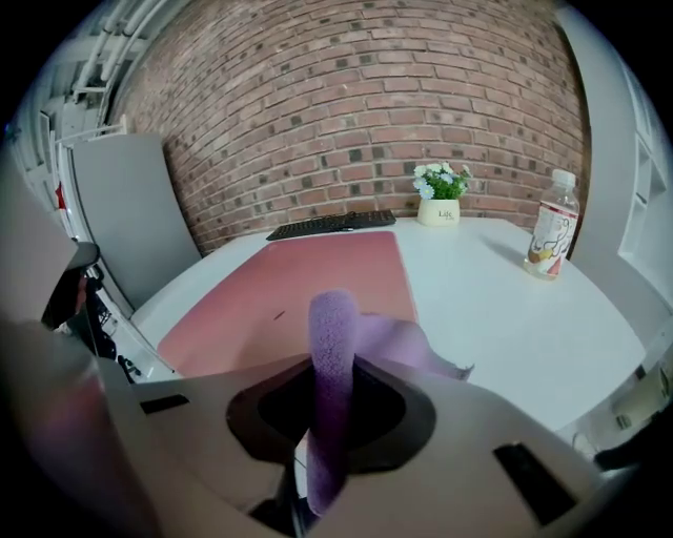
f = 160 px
Operator: What distance is the spot at pixel [334, 323] from the camera at?
Robot: 9.2 cm
Operator: Find the cloth and give the pixel.
Robot: [334, 346]
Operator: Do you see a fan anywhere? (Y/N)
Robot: N
Operator: Give me the depth of the spot at pixel [370, 310].
Robot: 18.8 cm
